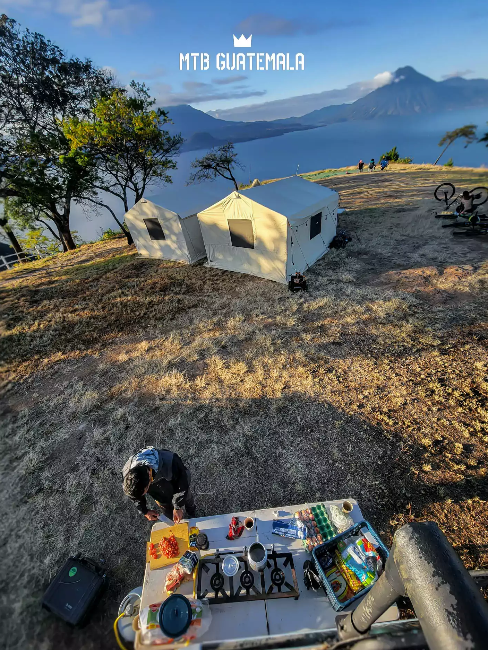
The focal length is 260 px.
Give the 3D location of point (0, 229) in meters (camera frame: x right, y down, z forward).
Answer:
(-1.98, -0.77, 2.14)

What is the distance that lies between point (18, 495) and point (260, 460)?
293 centimetres

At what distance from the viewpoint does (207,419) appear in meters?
4.80

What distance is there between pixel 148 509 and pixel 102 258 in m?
13.9

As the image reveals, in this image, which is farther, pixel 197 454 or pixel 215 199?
pixel 215 199

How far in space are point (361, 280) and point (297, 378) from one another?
5103mm

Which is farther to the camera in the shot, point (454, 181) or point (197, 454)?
point (454, 181)

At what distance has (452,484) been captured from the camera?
3.58 m

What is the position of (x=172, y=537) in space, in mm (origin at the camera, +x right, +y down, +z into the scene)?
(-728, 2149, 2651)

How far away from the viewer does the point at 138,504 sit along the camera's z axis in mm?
2756

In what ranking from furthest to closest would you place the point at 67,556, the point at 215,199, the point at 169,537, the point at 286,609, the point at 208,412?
the point at 215,199
the point at 208,412
the point at 67,556
the point at 169,537
the point at 286,609

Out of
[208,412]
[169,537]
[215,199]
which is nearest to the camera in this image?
[169,537]

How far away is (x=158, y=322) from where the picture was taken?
7.87 metres

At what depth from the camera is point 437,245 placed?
10.5m

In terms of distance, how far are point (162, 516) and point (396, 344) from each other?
18.5 ft

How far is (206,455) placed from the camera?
4211mm

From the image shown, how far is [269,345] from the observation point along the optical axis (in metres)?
6.45

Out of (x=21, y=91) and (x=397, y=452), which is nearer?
(x=397, y=452)

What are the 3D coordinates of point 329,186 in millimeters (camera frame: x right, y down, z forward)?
(7158, -11641, 22410)

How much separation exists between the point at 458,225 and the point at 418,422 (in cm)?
1109

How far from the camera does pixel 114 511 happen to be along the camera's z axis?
3.60 meters

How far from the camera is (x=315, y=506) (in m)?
2.88

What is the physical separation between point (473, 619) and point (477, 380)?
19.1 feet
